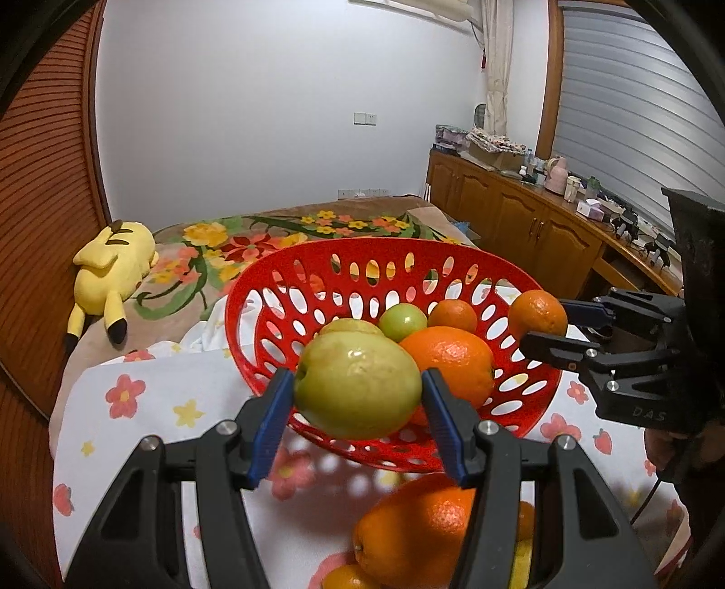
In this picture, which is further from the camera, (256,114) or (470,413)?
(256,114)

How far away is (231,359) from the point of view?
0.258m

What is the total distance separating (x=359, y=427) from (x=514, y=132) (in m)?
2.336

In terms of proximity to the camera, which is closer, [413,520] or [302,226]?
[413,520]

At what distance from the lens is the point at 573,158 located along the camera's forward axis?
1.270 m

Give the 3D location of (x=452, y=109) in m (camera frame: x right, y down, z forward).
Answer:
(0.778, -1.600, 1.828)

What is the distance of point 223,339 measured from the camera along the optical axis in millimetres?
491

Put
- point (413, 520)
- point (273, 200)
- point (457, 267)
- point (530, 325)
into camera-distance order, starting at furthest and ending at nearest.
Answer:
point (273, 200) → point (457, 267) → point (530, 325) → point (413, 520)

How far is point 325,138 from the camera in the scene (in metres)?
1.732

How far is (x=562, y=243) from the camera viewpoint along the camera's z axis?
1.146m

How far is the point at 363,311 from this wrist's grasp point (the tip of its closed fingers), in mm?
169

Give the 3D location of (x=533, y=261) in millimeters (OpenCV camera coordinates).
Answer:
(993, -230, 1362)

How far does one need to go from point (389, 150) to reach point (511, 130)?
1.004 metres

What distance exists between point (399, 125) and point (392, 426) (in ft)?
7.361

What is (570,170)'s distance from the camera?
1.325m

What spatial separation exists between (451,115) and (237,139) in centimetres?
169.5

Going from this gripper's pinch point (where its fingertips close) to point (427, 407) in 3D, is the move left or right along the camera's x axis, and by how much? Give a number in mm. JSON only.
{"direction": "right", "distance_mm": 28}

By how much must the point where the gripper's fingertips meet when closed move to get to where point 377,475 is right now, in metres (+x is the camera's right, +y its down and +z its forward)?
(0.014, 0.100, 0.053)

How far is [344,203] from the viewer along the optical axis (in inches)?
53.09

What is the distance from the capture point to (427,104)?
1757 mm

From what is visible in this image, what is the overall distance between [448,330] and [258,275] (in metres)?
0.152

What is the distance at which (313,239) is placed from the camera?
1084 mm

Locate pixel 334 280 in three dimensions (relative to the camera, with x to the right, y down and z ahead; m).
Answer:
(-0.026, -0.021, 0.281)

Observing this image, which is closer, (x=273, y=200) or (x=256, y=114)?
(x=256, y=114)

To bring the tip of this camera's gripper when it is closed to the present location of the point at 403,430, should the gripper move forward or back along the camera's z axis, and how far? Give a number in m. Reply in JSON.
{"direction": "forward", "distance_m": 0.082}

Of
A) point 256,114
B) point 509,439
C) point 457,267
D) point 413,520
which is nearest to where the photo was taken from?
point 509,439

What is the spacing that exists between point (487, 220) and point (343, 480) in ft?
5.992
